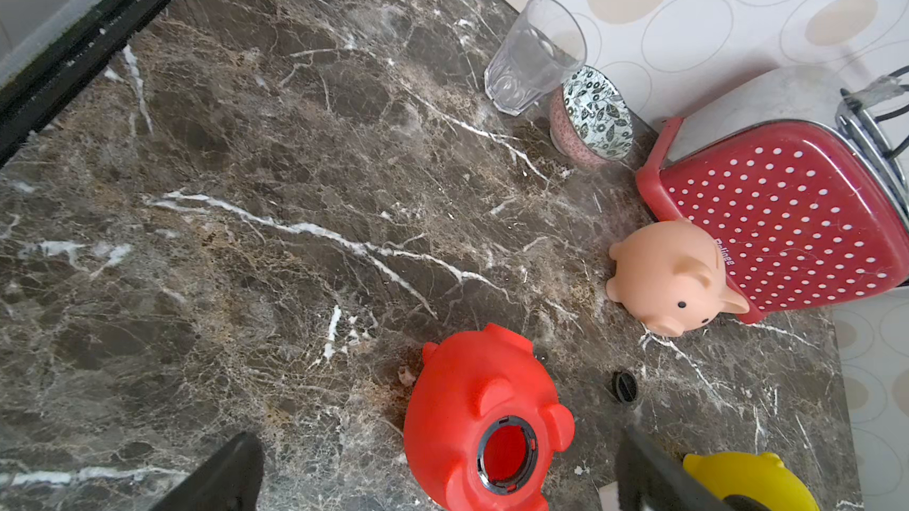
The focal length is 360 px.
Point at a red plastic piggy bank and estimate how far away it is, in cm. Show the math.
Location: (486, 427)
Edges: (410, 401), (564, 450)
Span in the image = √((564 − 410)² + (450 − 401)²) = 162 px
Actual span ≈ 10.7 cm
Distance from the camera = focal length × actual span ÷ span in the image = 360 × 10.7 ÷ 162 = 23.8 cm
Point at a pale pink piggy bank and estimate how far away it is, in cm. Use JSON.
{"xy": [669, 286], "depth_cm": 36.2}
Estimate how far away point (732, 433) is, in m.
0.472
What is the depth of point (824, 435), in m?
0.574
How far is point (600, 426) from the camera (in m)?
0.377
